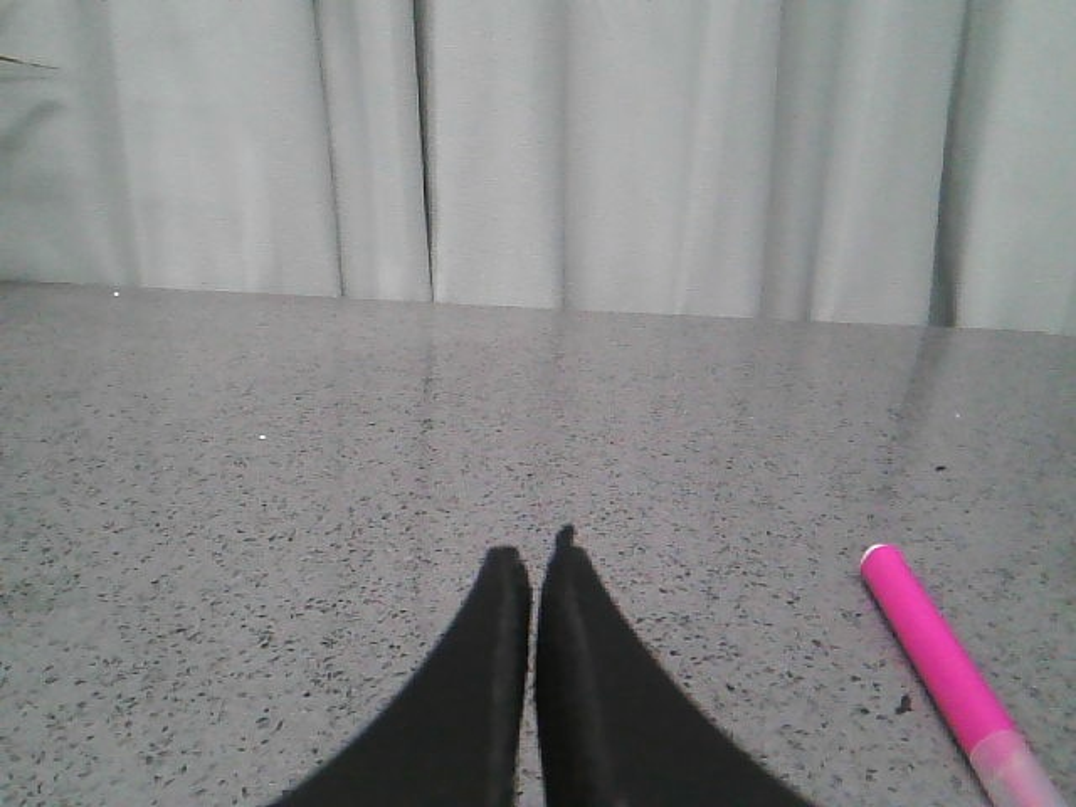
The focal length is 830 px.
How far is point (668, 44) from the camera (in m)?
0.623
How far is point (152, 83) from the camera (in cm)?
63.7
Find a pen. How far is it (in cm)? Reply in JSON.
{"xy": [1014, 780], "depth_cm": 21.1}
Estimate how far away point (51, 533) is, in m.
0.321
